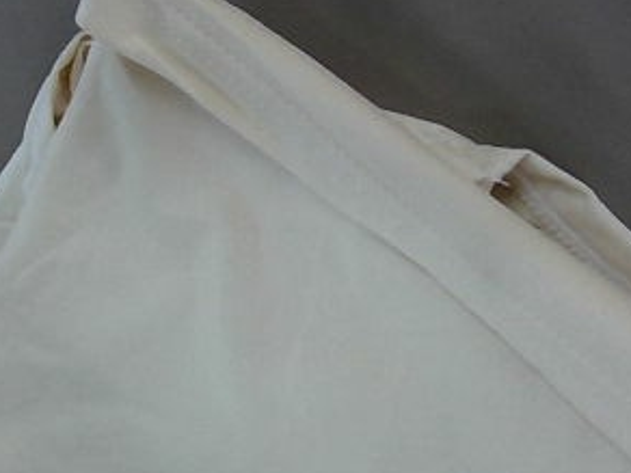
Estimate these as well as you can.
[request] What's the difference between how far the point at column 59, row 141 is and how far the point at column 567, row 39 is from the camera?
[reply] 54 millimetres
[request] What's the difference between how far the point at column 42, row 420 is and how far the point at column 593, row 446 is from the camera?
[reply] 75 millimetres
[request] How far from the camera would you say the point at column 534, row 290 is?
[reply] 262 millimetres
